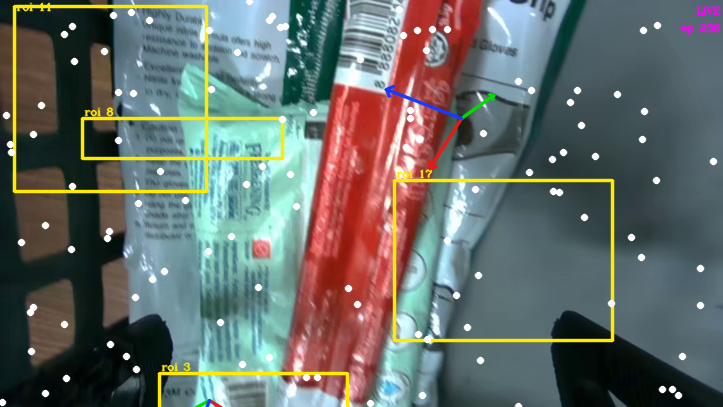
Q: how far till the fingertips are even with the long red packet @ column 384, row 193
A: 11 mm
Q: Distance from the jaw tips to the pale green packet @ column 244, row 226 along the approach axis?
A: 17 mm
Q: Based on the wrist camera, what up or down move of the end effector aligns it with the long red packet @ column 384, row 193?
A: Up 35 mm
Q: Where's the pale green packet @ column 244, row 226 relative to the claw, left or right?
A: Left
